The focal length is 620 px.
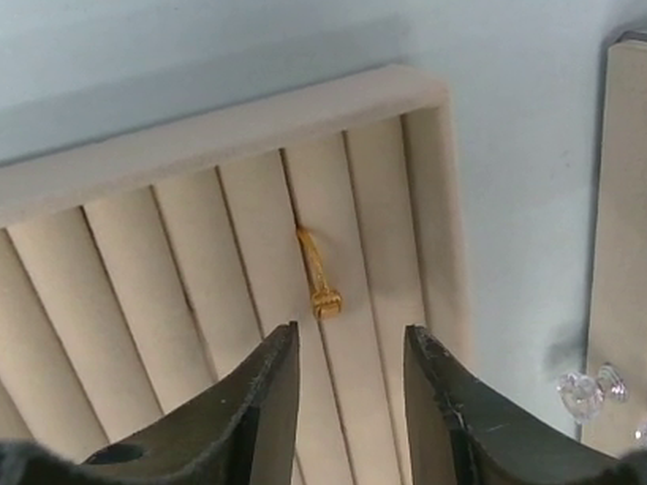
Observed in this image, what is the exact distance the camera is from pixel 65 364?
5.73 inches

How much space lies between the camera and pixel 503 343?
211 mm

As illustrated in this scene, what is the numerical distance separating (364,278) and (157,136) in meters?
0.063

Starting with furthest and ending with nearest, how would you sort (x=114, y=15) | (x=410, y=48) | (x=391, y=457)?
(x=391, y=457) > (x=410, y=48) > (x=114, y=15)

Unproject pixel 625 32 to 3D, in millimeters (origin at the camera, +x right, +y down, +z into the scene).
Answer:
(87, -61, 176)

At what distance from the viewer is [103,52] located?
0.136 m

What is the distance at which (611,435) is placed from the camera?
0.221 metres

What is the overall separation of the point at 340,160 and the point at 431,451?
0.077 m

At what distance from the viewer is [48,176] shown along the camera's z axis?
0.421 ft

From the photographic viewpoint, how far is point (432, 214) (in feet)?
0.512

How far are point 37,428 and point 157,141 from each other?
0.075 m

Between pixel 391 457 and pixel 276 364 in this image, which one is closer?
pixel 276 364

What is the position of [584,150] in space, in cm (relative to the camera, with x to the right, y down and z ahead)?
(8.2, -2.9, 19.1)

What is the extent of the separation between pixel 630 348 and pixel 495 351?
44 millimetres

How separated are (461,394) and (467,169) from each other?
0.317 ft

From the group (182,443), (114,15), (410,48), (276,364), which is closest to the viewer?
(182,443)

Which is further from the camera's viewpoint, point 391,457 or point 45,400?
point 391,457

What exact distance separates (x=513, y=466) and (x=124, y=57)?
116 millimetres

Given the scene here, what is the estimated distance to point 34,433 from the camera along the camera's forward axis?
149 mm

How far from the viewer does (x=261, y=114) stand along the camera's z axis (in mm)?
139

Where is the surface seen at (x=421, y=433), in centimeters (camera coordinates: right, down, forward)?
(1.7, 3.3, 10.5)

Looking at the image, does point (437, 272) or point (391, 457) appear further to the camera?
point (391, 457)

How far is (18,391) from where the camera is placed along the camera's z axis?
0.144m
